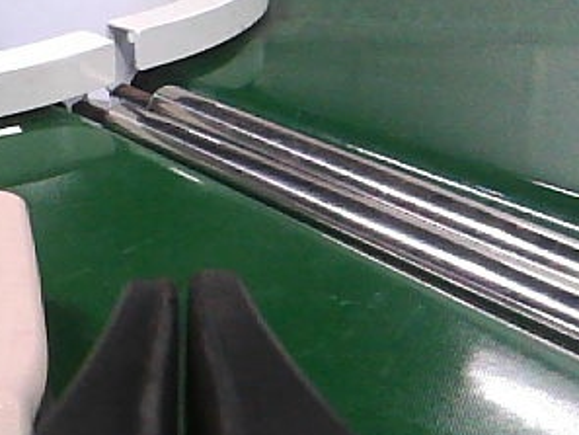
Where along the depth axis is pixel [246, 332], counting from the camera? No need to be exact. 10 cm.
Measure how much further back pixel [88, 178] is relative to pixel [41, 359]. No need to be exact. 25 cm.
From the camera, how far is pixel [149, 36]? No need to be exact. 70 cm.
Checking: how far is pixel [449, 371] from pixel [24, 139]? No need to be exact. 32 cm.
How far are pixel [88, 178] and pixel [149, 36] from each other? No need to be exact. 17 cm.
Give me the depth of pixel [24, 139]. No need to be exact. 61 cm.
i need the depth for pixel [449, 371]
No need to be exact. 41 cm.
